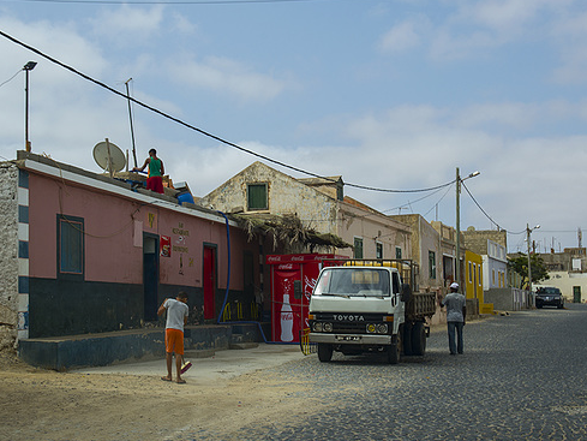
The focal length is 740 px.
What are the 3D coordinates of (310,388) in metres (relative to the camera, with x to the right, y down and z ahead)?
(0.28, 2.81, 12.47)

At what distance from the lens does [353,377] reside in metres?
13.9

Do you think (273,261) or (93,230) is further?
(273,261)

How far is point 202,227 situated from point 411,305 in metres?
7.28

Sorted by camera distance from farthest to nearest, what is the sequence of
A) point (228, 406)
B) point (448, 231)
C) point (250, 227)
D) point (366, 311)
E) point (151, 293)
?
1. point (448, 231)
2. point (250, 227)
3. point (151, 293)
4. point (366, 311)
5. point (228, 406)

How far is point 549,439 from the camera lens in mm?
7924

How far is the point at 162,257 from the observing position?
19880 millimetres

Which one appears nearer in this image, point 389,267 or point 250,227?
point 389,267

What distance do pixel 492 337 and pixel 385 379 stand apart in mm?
13602

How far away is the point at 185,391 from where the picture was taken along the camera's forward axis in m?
12.2

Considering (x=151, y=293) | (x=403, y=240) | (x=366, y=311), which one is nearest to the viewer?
(x=366, y=311)

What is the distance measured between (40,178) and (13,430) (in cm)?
725

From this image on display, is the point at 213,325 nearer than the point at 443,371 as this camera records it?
No

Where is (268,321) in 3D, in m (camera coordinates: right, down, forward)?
(-0.87, 3.52, 26.05)

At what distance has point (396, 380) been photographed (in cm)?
1346

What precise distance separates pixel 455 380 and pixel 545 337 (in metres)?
13.1

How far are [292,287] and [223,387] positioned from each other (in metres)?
10.1

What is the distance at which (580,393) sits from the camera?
1135 centimetres

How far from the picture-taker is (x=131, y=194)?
18.3 metres

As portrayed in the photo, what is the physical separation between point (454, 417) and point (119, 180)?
11518mm

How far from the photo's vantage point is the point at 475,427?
8.61 metres

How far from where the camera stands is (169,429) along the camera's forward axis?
883 centimetres

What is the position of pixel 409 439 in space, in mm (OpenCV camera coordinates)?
(1248, 2342, 7960)
